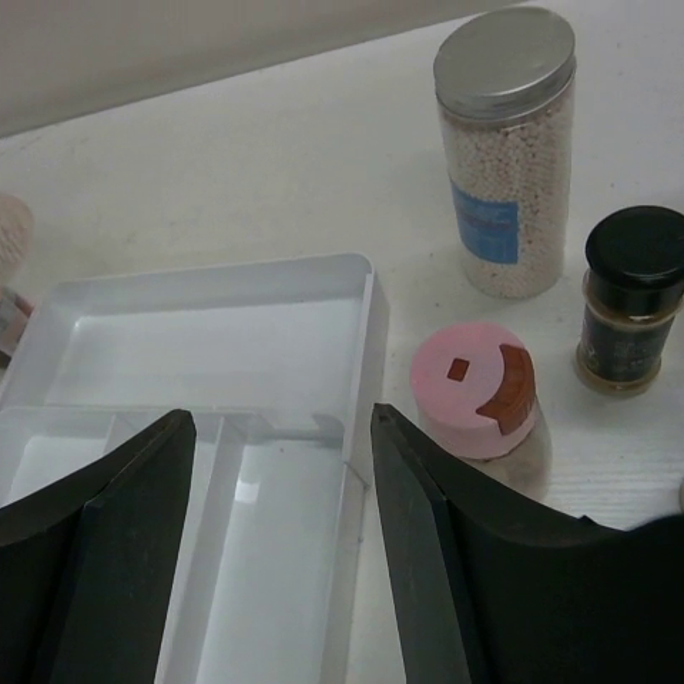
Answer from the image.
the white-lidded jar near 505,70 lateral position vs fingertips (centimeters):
right by 9.1
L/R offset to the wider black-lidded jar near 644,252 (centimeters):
right by 14.0
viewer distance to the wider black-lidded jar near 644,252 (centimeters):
21.6
